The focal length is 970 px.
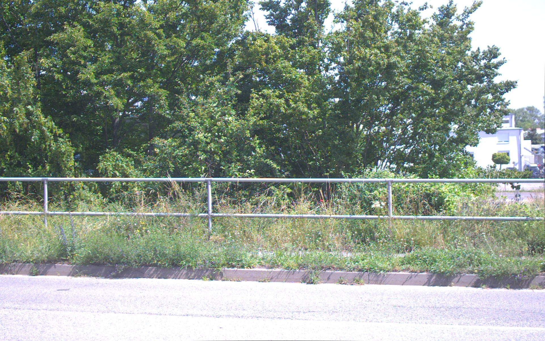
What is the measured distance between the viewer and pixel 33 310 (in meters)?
9.94

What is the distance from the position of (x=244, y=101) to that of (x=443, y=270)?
7.52 m

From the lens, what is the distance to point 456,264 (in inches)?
495

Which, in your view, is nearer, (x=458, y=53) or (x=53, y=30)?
(x=458, y=53)

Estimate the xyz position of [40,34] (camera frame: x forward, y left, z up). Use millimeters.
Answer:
(21091, 4995, 2858)

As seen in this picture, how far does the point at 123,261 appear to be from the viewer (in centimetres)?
1331

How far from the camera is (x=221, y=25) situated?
20098mm

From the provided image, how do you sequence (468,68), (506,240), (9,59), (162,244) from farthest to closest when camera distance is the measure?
(468,68), (9,59), (506,240), (162,244)

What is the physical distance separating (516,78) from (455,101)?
1.77 metres

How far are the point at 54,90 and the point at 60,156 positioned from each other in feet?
15.1

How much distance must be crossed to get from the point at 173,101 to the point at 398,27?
5196mm

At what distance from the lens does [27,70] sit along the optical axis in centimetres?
2211

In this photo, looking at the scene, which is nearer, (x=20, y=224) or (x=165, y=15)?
(x=20, y=224)

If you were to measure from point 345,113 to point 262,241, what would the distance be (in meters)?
3.50

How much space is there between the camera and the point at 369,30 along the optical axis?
1709cm

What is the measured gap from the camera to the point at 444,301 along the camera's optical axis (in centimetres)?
1099

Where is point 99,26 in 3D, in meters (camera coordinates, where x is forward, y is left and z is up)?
(21.46, 3.77, 3.08)

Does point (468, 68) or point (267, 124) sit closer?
point (267, 124)

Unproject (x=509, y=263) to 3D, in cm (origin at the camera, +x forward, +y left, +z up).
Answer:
(1222, -300, -120)

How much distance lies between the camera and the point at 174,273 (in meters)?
13.2

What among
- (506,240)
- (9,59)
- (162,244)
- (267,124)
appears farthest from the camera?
(9,59)

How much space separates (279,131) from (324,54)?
204 centimetres

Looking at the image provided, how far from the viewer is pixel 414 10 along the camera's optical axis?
20937mm
